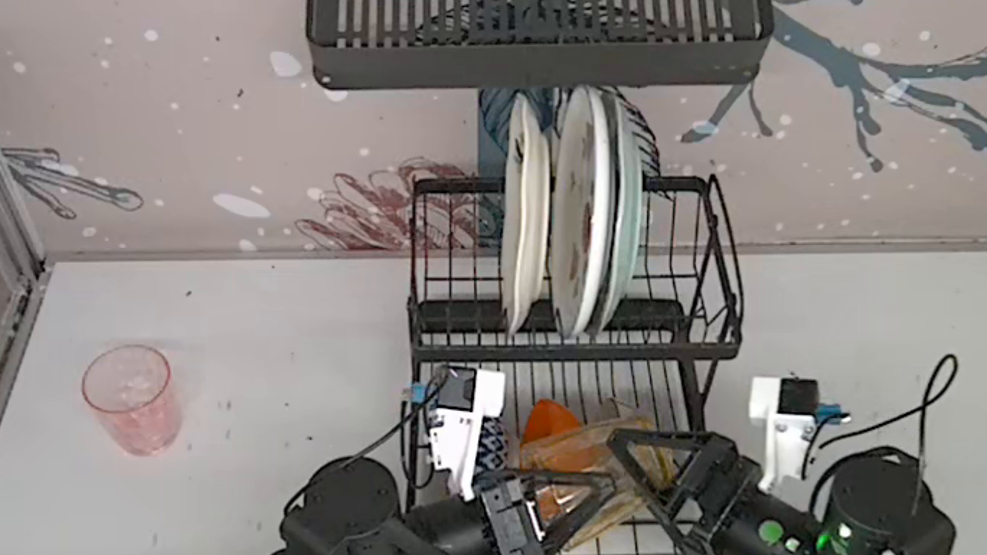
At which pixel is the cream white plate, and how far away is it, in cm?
(525, 234), 76.2 cm
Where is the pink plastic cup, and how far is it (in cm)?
(137, 407), 99.3 cm
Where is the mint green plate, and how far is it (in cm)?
(592, 234), 75.3 cm
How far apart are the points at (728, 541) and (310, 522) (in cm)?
28.0
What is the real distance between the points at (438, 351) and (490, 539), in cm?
18.9
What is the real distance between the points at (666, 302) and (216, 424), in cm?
49.6
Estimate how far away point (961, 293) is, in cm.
119.8
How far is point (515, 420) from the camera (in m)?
1.05
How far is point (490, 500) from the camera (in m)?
0.67
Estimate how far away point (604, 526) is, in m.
0.75
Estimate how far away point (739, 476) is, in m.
0.69
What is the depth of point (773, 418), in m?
0.73
